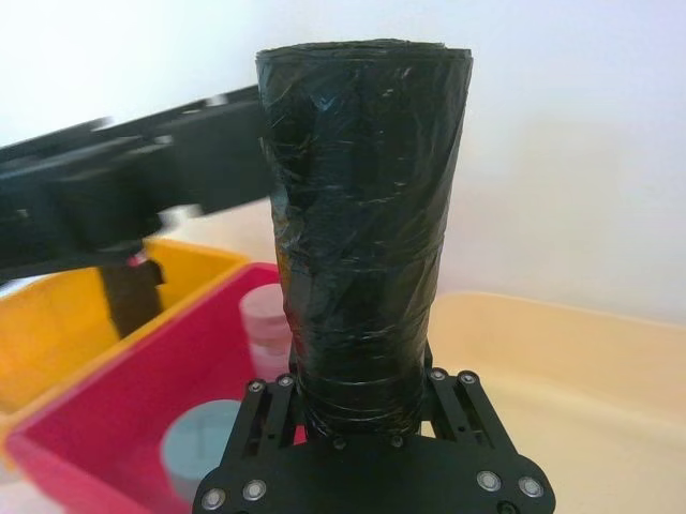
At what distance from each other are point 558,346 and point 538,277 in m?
0.067

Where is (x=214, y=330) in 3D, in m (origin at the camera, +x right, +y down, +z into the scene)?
(-0.115, 0.065, 0.373)

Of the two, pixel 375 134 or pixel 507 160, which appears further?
pixel 507 160

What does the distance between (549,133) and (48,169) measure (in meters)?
0.320

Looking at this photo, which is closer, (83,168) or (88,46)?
(83,168)

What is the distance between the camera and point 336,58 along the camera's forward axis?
73mm

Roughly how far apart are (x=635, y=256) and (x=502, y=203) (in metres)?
0.106

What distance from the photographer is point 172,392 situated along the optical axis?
1.108 ft

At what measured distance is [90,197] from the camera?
79 mm

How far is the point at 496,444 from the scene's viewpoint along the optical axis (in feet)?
0.395

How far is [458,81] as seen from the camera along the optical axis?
82mm

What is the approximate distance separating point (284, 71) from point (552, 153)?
29.5 cm

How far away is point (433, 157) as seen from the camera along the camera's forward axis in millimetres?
86

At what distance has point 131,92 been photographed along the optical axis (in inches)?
19.12

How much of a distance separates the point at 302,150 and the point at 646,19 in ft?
0.949

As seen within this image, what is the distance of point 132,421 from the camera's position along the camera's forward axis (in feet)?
1.008

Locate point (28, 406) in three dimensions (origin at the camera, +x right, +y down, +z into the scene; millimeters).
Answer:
(-197, 93, 259)

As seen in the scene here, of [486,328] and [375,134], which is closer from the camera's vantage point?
[375,134]

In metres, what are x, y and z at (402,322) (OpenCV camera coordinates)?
(0.015, 0.018, 0.112)

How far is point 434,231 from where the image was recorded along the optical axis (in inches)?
3.93

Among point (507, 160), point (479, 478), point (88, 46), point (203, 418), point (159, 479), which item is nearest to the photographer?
point (479, 478)

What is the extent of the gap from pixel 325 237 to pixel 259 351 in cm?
25.4

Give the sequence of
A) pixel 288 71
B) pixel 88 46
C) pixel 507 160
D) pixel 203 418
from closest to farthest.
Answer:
pixel 288 71 < pixel 203 418 < pixel 507 160 < pixel 88 46
